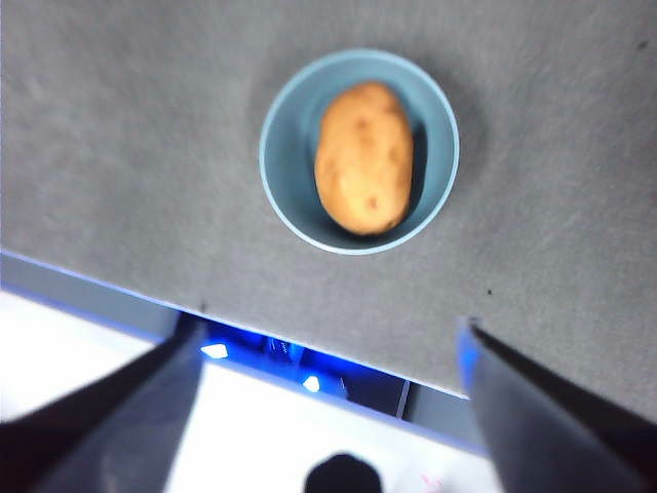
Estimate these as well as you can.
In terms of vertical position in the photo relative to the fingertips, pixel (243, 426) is further down.
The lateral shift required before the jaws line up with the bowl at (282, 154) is 3.5 cm to the left.
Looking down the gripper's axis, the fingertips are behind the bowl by 18.9 cm.
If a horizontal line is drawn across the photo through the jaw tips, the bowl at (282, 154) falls above it.
